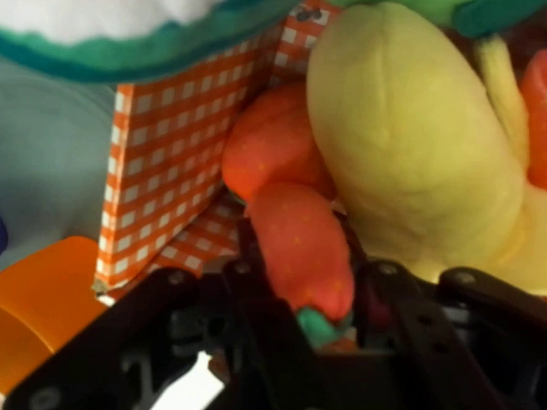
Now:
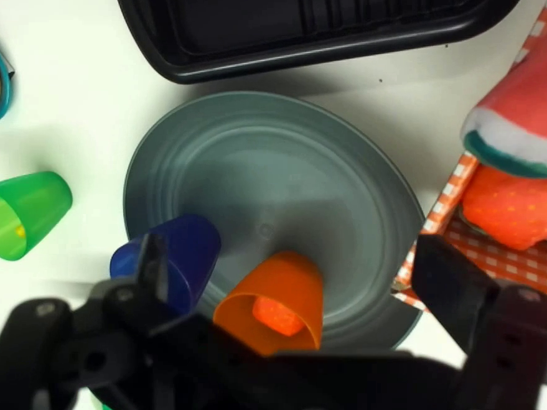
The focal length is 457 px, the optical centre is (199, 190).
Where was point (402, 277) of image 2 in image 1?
[104, 272]
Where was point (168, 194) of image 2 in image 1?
out of view
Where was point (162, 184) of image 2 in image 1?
out of view
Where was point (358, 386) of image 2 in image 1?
on the gripper
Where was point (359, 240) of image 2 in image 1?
hidden
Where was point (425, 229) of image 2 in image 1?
[108, 198]
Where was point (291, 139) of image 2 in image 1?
[49, 88]
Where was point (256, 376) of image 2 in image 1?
on the gripper
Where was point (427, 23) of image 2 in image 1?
out of view
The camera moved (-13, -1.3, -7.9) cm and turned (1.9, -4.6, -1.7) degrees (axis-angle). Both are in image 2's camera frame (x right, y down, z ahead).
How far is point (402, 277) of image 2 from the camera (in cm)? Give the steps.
In image 1: (104, 272)
Lens distortion: small
Corrected for the turn = (104, 272) rotated by (-1.9, 4.6, 1.7) degrees = (139, 284)
Parallax in x = 139 - 402 = -263 px
Pixels from centre = 139 - 199 = -60 px
Depth = (focal length * move right - pixels from centre * move ahead) / parallax = (457 * (-13) - (-60) * (-7.9)) / (-263) = (-5941 - 474) / (-263) = -6415 / (-263) = 24.4 cm
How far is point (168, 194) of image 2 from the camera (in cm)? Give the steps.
In image 1: out of view, so can't triangulate
Depth by eye ≈ 41.6 cm
